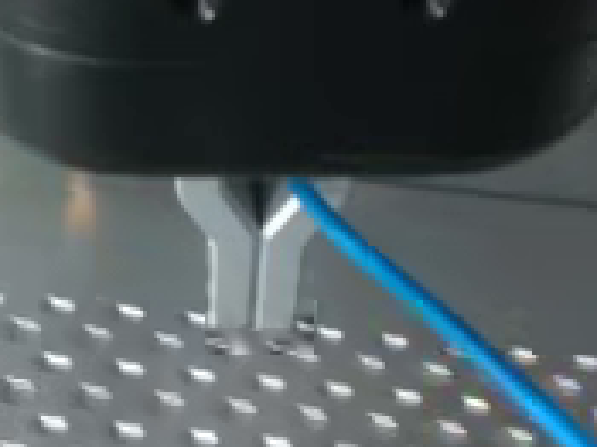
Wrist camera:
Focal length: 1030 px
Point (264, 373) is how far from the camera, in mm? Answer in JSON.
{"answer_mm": 292}
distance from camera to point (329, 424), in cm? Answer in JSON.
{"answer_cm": 28.6}
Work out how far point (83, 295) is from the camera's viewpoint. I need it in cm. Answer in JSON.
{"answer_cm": 29.4}
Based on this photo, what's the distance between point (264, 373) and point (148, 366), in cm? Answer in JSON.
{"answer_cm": 3.3}
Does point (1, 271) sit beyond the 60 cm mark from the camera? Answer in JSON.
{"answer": false}
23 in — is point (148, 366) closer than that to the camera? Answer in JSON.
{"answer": true}
